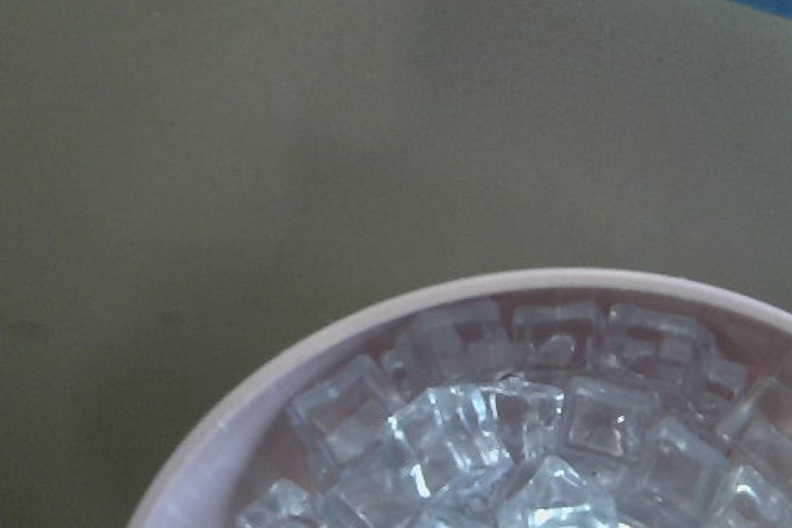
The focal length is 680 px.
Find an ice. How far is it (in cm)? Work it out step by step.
Location: (341, 414)
Edges: (308, 444), (390, 384)
Size in the image = √((390 − 308)² + (444 − 384)²) = 102 px
True size ≈ 2.7 cm
Depth = focal length × true size / size in the image = 680 × 2.7 / 102 = 18.0 cm
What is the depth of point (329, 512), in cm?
18.3
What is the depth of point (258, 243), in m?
0.226
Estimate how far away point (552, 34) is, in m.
0.214
